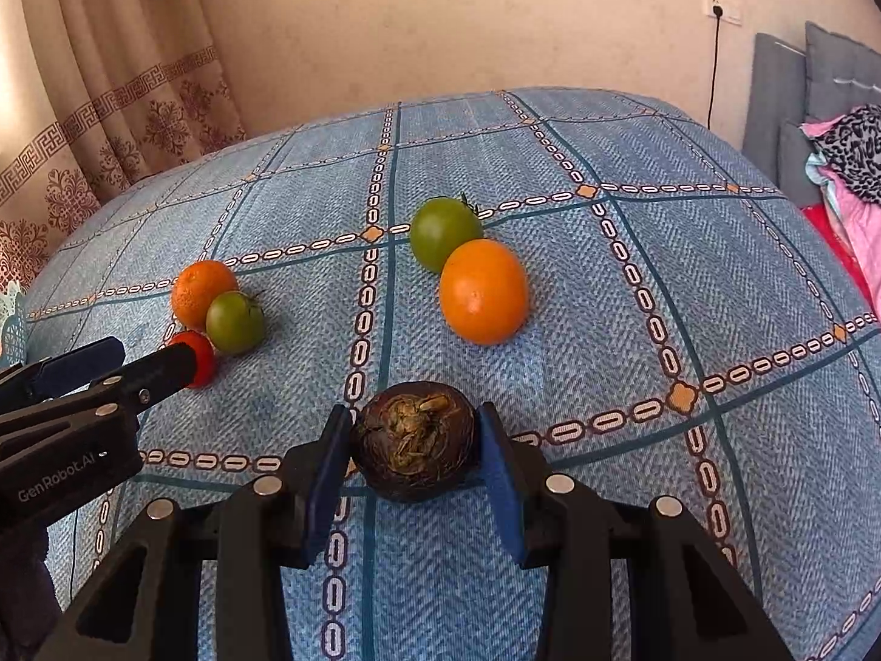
Which half of the photo would you search to find the red tomato @ (203, 359), right or left?
left
Suppose a lens blur is added that grows stronger with distance from the camera. Which of the red tomato @ (203, 359) or the dark brown round fruit @ (415, 442) would be less blurred?
the dark brown round fruit
If the dark brown round fruit @ (415, 442) should be pushed toward the red tomato @ (203, 359), do the fingers go on its right or left side in the camera image?
right
If someone denied that the dark brown round fruit @ (415, 442) is nearer the camera than the red tomato @ (203, 359), would they be wrong or right?
wrong
